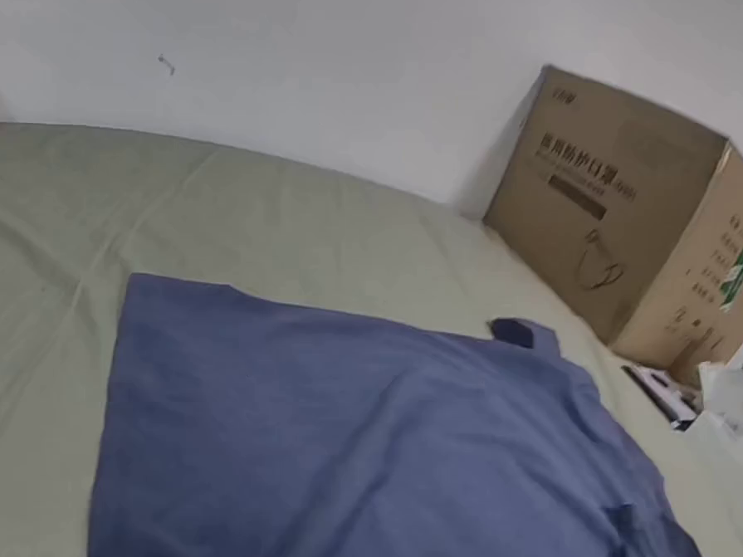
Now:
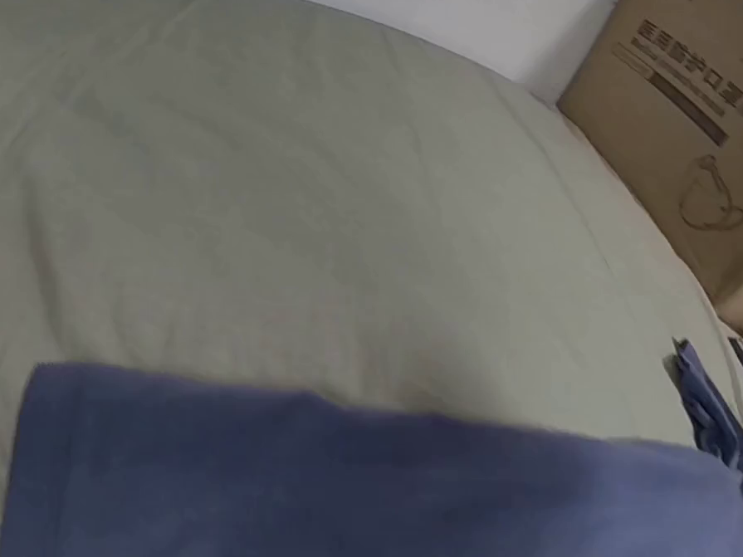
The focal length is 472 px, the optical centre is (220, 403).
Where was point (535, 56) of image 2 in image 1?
[462, 181]
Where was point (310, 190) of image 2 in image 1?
[266, 275]
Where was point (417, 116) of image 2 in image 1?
[344, 236]
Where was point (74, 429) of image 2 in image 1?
[157, 349]
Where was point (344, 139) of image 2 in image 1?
[289, 251]
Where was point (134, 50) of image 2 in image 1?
[167, 198]
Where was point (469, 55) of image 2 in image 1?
[407, 188]
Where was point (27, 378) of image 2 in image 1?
[135, 332]
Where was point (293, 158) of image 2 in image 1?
[258, 260]
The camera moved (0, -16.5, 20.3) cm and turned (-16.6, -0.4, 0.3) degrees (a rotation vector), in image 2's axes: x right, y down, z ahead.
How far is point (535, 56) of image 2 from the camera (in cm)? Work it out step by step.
Match in image 1: (462, 181)
Lens distortion: too large to triangulate
Depth ≈ 65.1 cm
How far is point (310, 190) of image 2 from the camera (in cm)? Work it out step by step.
Match in image 1: (266, 275)
Lens distortion: too large to triangulate
Depth ≈ 26.6 cm
